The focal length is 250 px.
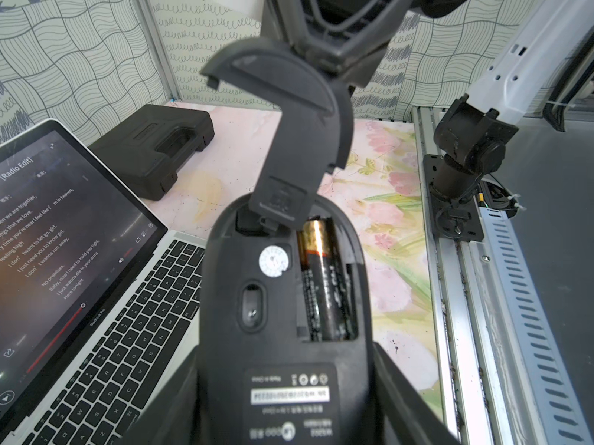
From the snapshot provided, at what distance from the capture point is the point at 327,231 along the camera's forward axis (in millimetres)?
93

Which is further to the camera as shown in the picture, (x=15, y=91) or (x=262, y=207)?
(x=15, y=91)

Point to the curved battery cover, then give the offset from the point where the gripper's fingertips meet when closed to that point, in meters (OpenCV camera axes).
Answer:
[292,127], offset (0.003, -0.076, -0.020)

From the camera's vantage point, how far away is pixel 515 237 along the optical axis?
40.6 cm

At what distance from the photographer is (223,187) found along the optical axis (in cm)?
49.7

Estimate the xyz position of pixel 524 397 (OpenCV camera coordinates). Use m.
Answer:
(0.239, 0.173, 0.280)

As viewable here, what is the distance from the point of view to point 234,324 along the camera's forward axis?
3.03 inches

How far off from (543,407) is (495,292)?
0.391ft

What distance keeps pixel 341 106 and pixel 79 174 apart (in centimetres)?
39.3

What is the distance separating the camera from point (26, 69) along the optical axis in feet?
1.443

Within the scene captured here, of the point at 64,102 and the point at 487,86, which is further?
the point at 64,102

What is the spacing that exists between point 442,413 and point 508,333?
129mm

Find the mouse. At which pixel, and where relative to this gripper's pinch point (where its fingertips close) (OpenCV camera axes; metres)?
(281, 308), offset (-0.001, -0.023, -0.016)

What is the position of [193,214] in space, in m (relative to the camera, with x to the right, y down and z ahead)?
(-0.192, -0.014, 0.452)

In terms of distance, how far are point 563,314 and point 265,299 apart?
0.434 metres

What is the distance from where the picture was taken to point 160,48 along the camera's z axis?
712 mm

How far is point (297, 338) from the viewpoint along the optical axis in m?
0.078

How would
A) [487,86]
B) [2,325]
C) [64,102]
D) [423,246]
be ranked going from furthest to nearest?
[64,102] > [423,246] > [487,86] > [2,325]

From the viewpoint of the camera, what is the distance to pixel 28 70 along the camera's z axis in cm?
44.3
